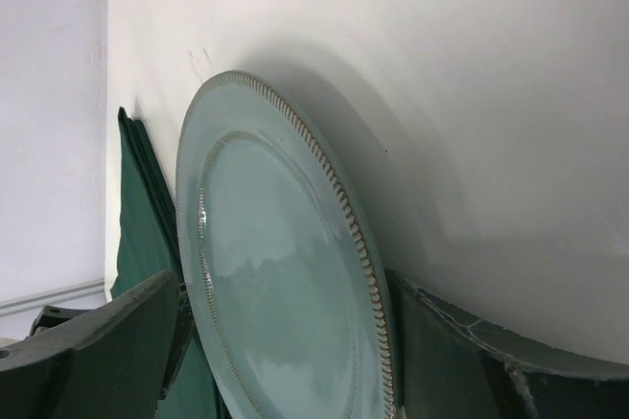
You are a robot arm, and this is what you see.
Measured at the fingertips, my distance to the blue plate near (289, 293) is 55 millimeters.
